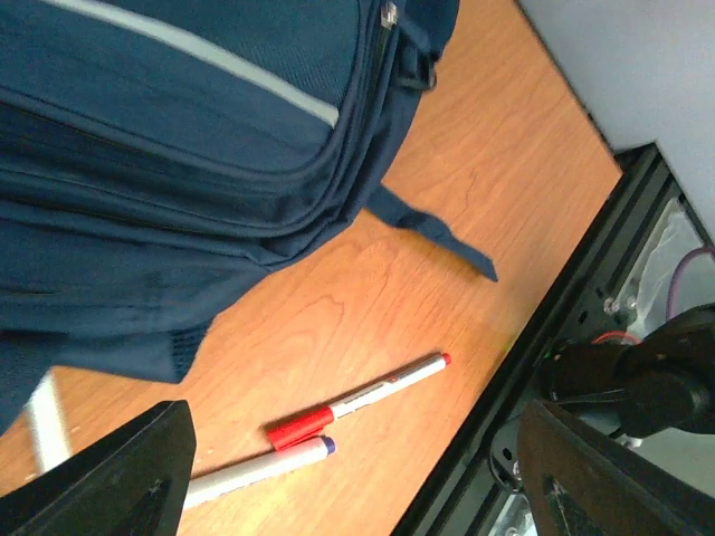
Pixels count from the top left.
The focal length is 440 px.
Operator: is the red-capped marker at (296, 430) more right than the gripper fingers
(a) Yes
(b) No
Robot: b
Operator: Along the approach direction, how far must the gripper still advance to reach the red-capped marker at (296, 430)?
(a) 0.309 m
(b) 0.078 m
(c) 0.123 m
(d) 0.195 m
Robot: c
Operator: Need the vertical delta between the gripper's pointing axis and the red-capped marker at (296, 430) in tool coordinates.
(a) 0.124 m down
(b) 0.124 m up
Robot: a
